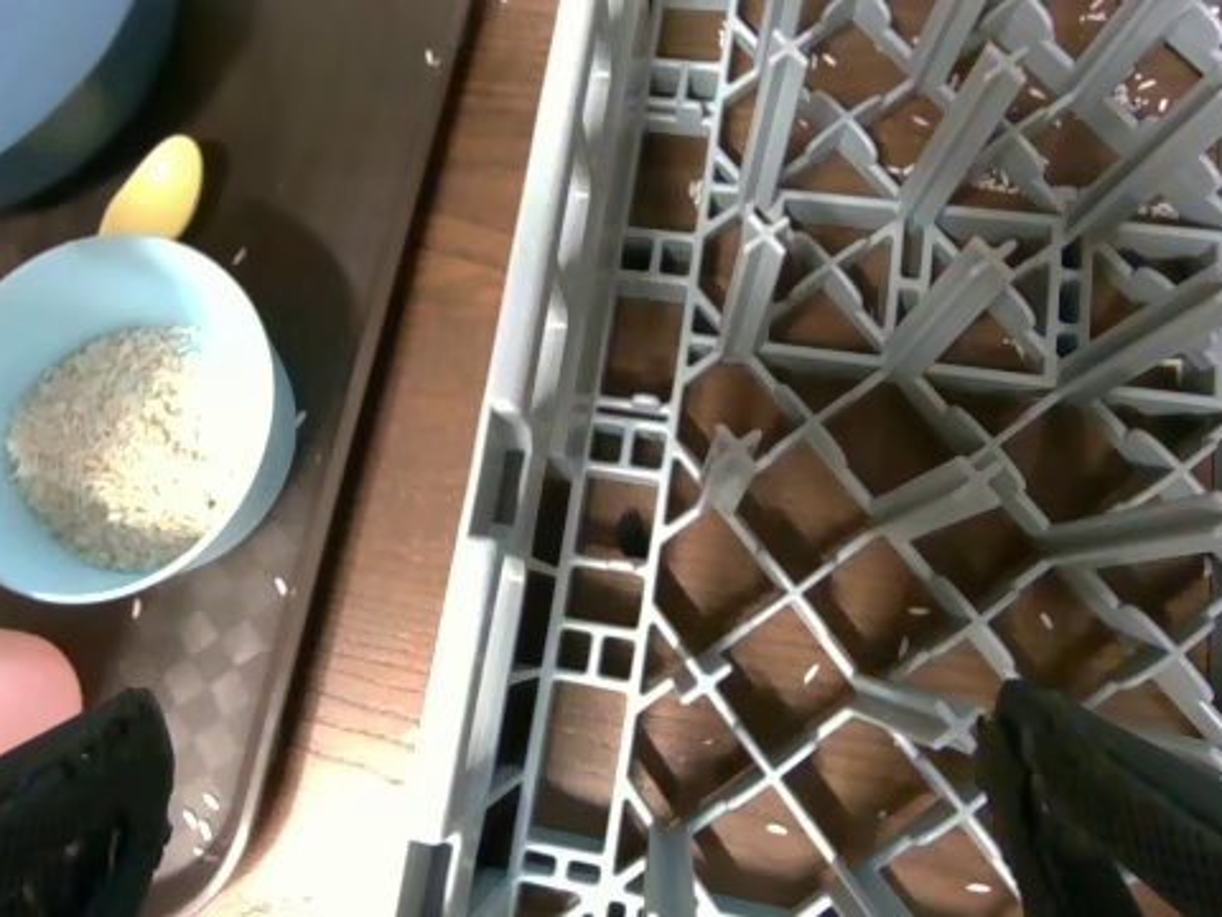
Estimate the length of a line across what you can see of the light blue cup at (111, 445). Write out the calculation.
True size ≈ 11.2 cm
Edge pixels: (22, 267), (175, 572)
Size in pixels = √((175 - 22)² + (572 - 267)²) = 341 px
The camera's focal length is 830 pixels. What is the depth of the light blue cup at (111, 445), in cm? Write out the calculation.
Distance from the camera = focal length × true size / size in pixels = 830 × 11.2 / 341 = 27.3 cm
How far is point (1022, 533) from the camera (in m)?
0.260
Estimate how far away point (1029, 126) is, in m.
0.274
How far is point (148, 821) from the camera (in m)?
0.091
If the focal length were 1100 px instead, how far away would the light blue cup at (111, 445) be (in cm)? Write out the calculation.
Distance from the camera = focal length × true size / size in pixels = 1100 × 11.2 / 341 = 36.1 cm
